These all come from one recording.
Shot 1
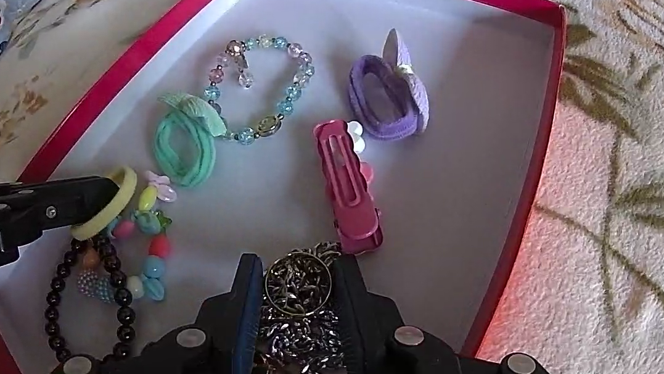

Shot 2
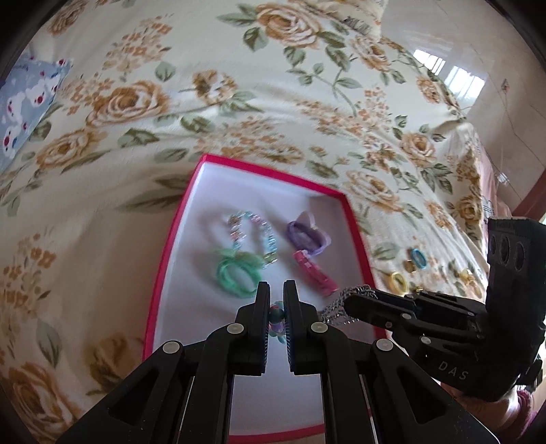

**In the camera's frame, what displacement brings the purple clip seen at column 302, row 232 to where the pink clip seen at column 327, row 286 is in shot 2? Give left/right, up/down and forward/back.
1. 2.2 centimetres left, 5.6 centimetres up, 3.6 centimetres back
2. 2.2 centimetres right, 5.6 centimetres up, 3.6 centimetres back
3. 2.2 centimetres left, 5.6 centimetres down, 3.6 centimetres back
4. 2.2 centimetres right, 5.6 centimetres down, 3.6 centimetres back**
4.

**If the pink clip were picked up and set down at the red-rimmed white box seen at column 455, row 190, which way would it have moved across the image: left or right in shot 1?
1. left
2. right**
2.

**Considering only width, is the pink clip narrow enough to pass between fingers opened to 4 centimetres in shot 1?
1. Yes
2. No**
1.

